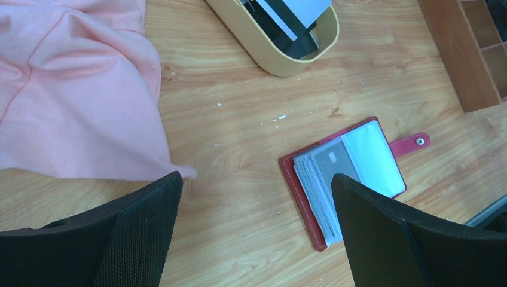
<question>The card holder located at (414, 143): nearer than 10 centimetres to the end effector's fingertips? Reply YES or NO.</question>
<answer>NO</answer>
